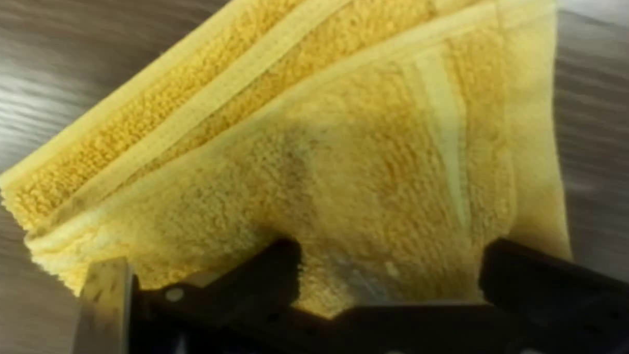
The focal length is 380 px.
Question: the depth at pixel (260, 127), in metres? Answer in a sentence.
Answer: Measured from the camera, pixel (260, 127) is 0.123 m away.

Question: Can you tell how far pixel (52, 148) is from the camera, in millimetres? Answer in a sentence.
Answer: Pixel (52, 148) sits 124 mm from the camera.

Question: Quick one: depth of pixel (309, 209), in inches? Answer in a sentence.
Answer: Relative to the camera, pixel (309, 209) sits at a depth of 5.2 in.

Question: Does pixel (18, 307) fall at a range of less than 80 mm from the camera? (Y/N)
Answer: N.

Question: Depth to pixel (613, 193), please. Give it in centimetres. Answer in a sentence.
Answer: Seen from the camera, pixel (613, 193) lies at a depth of 12.8 cm.

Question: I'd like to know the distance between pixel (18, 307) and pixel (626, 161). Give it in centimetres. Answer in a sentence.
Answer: Pixel (18, 307) and pixel (626, 161) sit about 22.6 cm from each other.

